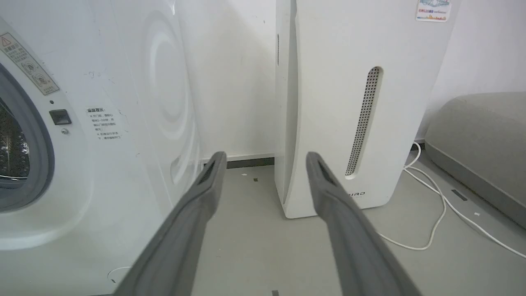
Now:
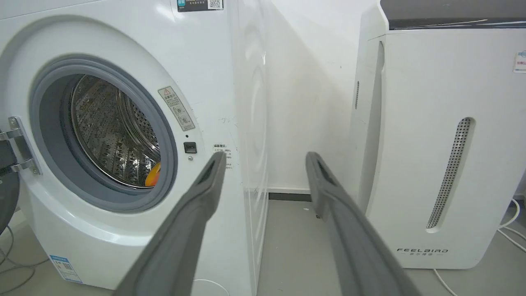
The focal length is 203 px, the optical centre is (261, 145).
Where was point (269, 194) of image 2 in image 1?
[204, 165]
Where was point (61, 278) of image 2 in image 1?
out of view
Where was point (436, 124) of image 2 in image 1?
[348, 75]
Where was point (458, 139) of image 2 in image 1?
[369, 90]
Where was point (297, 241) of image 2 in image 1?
[235, 207]
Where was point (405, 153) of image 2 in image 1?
[322, 107]
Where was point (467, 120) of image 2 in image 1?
[376, 70]
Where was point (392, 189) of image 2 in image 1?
[313, 144]
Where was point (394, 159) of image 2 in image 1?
[312, 113]
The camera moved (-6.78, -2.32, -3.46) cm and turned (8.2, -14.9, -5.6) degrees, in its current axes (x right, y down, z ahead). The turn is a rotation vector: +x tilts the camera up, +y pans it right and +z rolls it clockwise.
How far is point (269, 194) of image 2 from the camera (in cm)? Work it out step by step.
In image 1: (204, 165)
Lens distortion: small
Without the rotation = (204, 165) rotated by (-8.2, 14.9, 5.6) degrees = (255, 191)
Disparity in x = 255 - 269 = -14 px
Pixels from centre = 255 - 261 = -6 px
Depth = (focal length * move right - pixels from centre * move ahead) / disparity = (203 * (-6.78) - (-6) * (-3.46)) / (-14) = (-1376.34 - 20.76) / (-14) = -1397.1 / (-14) = 99.8 cm
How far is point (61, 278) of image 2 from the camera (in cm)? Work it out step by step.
In image 1: out of view, so can't triangulate
Depth: about 63.3 cm
